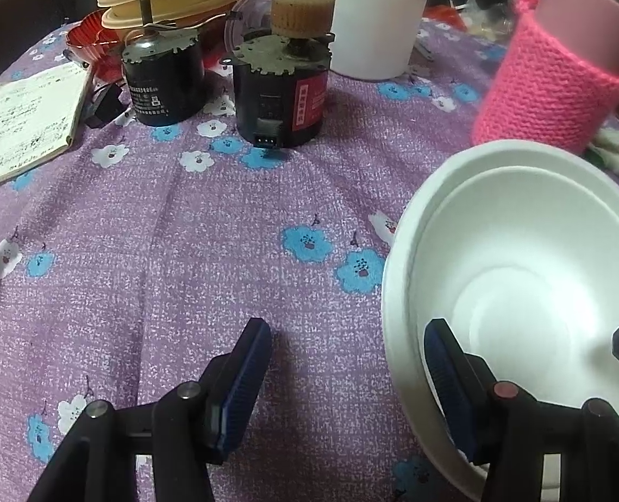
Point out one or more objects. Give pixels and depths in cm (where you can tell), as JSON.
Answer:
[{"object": "bench", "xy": [188, 251], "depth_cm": 15.0}, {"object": "pink knitted sleeve", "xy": [558, 82], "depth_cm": 12.1}, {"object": "white bowl", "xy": [531, 299], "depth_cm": 14.1}, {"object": "open notebook", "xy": [9, 137]}, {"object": "white plastic jar", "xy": [376, 17], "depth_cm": 19.5}]

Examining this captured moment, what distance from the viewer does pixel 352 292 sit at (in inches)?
5.59

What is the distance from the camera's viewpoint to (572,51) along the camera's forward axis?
107mm

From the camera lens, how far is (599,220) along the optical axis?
12.0 centimetres

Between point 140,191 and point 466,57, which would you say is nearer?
point 140,191

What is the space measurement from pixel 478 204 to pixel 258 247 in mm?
100

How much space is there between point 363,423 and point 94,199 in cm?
18.1

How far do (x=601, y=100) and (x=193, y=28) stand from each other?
0.836 feet

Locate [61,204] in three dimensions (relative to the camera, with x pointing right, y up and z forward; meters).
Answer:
(-0.149, 0.026, 0.159)

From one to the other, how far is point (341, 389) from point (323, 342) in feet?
0.07

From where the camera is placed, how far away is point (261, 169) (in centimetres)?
18.2

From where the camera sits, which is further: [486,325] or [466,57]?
[466,57]

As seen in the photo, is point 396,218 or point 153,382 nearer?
point 153,382

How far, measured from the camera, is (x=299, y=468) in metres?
0.10

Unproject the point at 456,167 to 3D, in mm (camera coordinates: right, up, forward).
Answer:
(54, 31, 113)

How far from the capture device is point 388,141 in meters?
0.20

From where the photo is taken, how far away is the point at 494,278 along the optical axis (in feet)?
0.48

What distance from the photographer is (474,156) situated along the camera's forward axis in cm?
11.5
